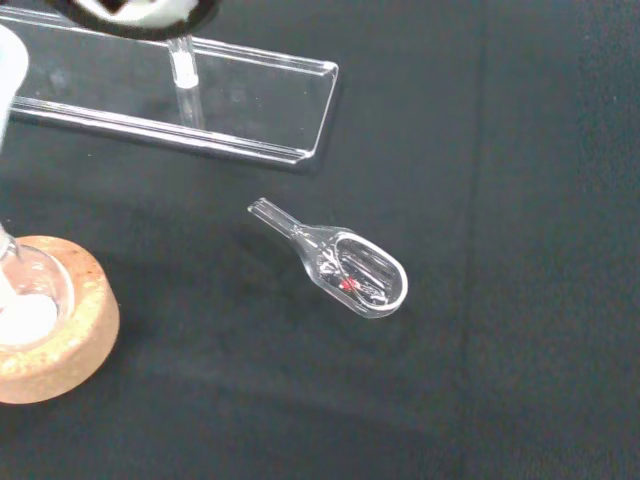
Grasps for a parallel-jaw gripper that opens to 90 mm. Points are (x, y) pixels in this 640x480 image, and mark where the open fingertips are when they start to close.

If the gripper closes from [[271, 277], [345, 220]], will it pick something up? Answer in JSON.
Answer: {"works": true}

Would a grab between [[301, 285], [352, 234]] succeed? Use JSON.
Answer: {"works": true}

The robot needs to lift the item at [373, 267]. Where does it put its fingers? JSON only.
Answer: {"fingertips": [[312, 310], [337, 218]]}

